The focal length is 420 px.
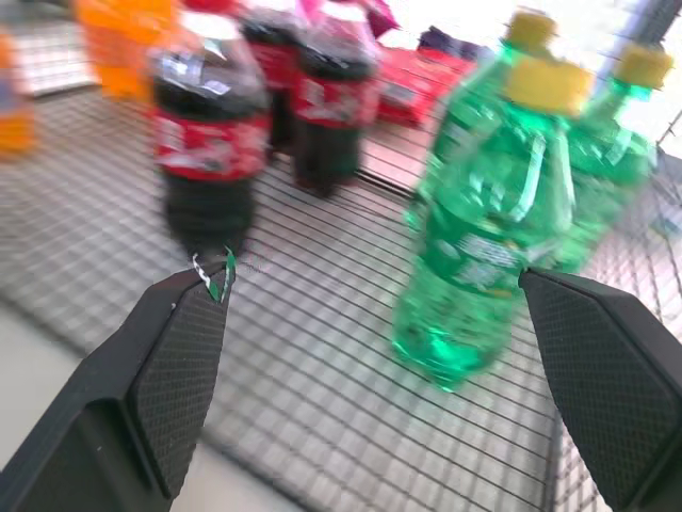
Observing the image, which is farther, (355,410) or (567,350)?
(355,410)

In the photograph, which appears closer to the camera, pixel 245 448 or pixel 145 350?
pixel 145 350

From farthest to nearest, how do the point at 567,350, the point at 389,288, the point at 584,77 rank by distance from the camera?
the point at 389,288, the point at 584,77, the point at 567,350

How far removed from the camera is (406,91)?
46.0 cm

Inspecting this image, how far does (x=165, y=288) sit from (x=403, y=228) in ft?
0.924

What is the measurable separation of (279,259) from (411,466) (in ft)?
0.517

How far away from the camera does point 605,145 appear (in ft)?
0.766

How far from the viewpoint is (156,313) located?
0.070 metres

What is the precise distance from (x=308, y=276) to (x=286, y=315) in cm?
3.9

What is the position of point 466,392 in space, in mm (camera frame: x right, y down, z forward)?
(72, 76, 236)

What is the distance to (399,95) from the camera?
0.456 m

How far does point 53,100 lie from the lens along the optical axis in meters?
0.415

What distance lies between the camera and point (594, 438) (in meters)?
0.073

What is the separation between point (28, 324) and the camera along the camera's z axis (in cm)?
22.1

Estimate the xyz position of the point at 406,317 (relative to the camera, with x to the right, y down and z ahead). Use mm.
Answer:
(36, 32, 223)

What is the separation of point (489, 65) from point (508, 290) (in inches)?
5.97

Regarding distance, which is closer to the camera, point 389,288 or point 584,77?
point 584,77

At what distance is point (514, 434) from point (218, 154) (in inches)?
8.42

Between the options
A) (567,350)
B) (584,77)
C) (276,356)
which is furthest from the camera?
(276,356)

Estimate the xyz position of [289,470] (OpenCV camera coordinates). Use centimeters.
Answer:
(-2.2, 9.6, 18.6)

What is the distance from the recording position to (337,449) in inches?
7.76

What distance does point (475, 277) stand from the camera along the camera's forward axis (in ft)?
0.576

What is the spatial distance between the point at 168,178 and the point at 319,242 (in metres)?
0.125
